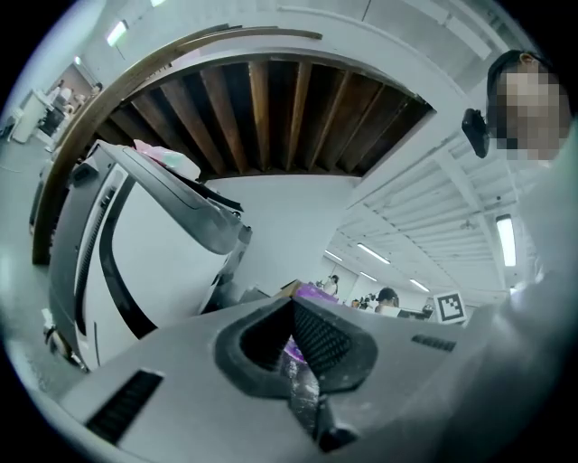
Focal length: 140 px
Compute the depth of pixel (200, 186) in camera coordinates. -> Looks like 39.2 cm.
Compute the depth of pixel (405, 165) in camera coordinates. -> Looks like 105.6 cm.
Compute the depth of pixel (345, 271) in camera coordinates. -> Looks like 618.1 cm.
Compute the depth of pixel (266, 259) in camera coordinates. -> Looks like 156.6 cm.
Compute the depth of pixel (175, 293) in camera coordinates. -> Looks like 26.5 cm.
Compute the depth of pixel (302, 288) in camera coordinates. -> Looks like 33.6 cm.
